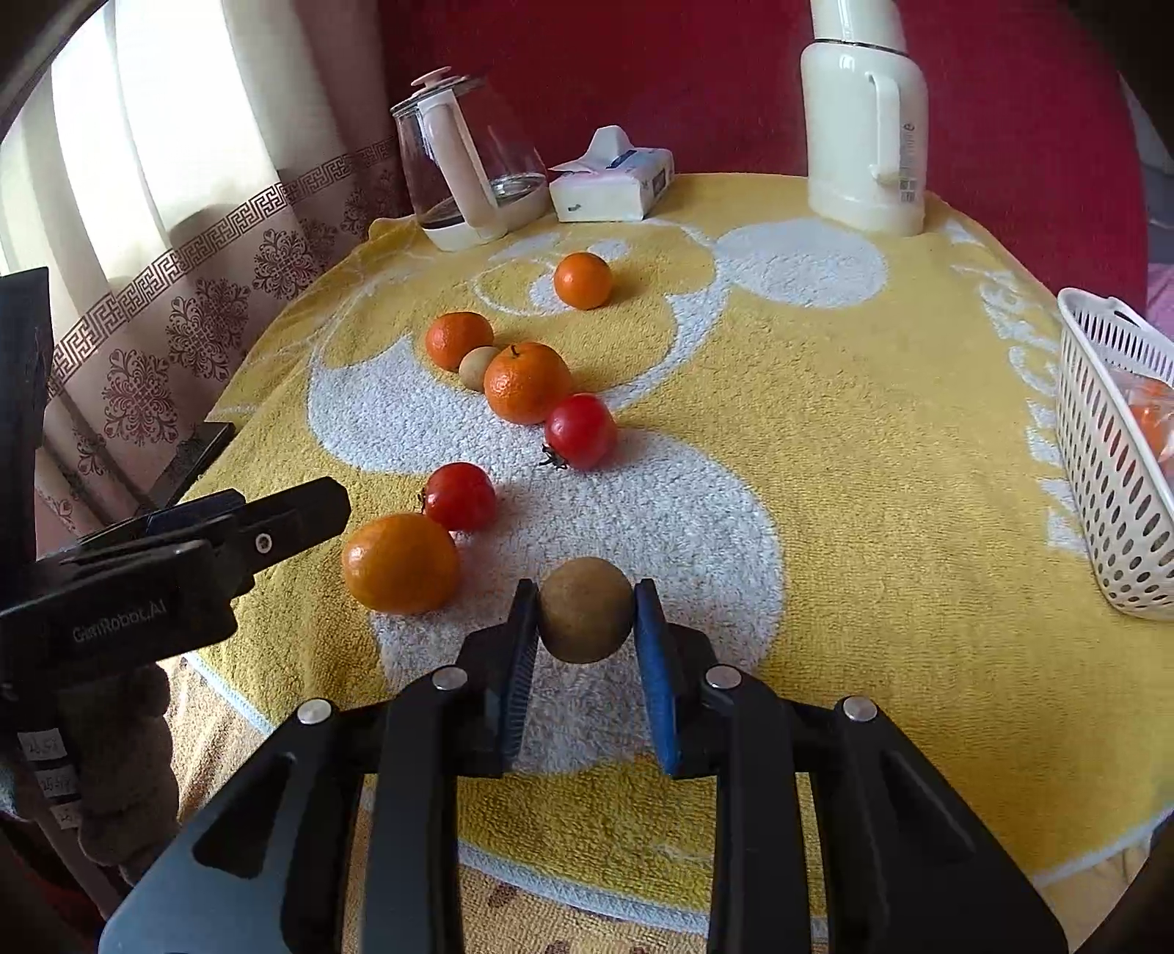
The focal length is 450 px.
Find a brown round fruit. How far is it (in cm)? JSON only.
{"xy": [585, 610], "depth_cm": 10.9}
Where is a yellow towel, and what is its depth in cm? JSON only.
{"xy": [844, 514], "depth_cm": 14.7}
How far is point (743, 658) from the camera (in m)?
0.125
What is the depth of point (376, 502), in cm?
20.5
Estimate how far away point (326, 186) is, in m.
0.629
